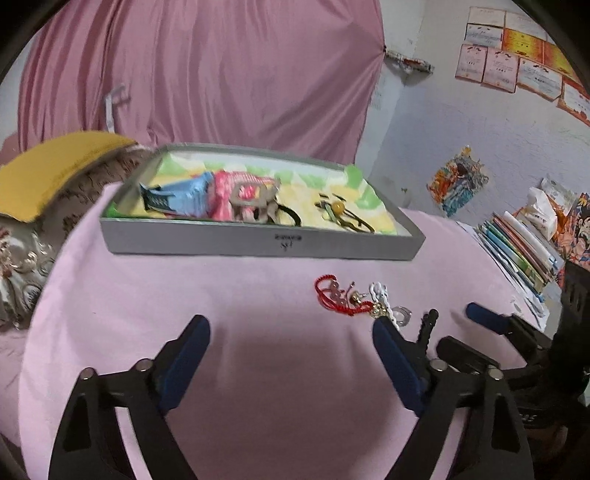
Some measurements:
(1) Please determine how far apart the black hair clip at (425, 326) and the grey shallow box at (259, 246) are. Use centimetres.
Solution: Approximately 17.2 centimetres.
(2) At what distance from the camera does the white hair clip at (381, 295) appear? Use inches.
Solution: 7.8 inches from the camera.
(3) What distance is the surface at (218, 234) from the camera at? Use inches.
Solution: 6.8 inches, roughly.
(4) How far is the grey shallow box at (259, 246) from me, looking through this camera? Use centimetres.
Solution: Its depth is about 19.1 centimetres.
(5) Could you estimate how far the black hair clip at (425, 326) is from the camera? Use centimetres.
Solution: Around 18.2 centimetres.
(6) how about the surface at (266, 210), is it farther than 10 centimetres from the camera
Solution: Yes.
